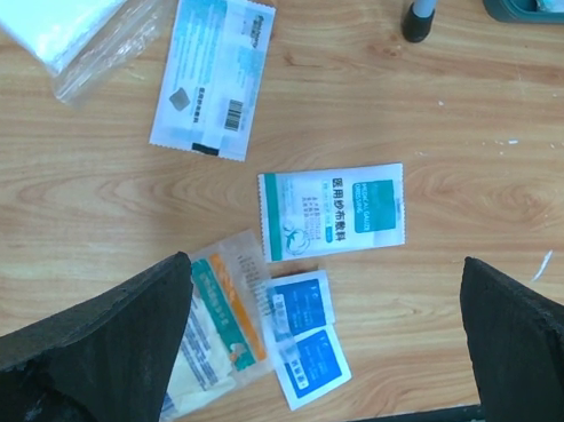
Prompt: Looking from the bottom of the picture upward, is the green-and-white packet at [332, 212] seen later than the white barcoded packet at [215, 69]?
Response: no

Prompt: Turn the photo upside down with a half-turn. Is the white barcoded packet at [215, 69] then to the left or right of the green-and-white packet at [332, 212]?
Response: right

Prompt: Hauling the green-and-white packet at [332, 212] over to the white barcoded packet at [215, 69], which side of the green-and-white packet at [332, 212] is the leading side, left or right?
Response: left

